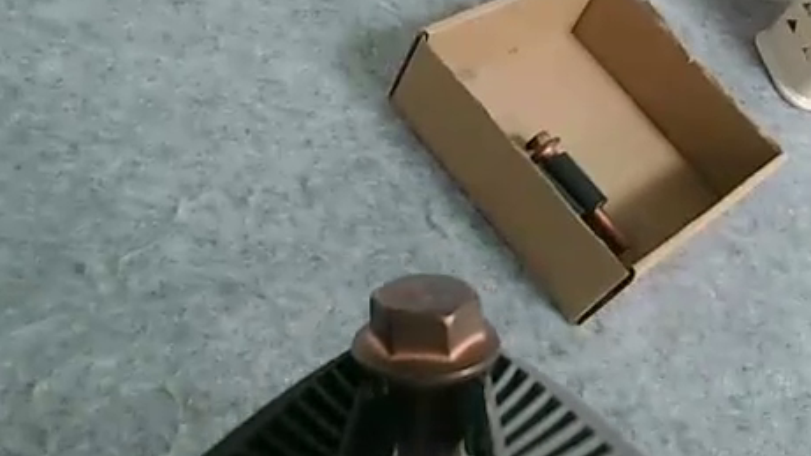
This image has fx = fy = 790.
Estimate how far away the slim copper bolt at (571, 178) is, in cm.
41.4
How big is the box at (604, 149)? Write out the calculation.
Physical span ≈ 15.6 cm
Opposite edges: (486, 4), (682, 244)
Span in the image = √((682 − 486)² + (244 − 4)²) = 310 px
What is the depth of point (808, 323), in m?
0.444
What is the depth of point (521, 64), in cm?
46.5
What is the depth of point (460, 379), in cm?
11.7
